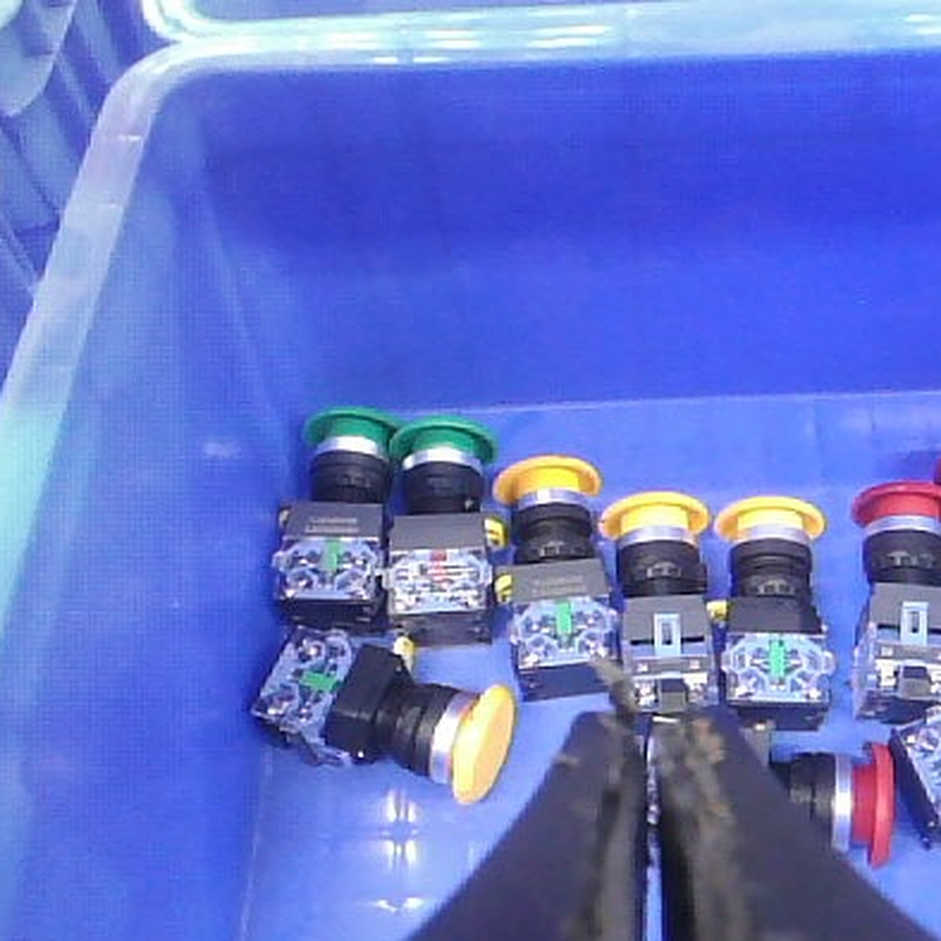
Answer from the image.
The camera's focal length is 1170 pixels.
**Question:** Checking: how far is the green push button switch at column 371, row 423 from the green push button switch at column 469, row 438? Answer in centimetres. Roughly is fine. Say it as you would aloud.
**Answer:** four centimetres

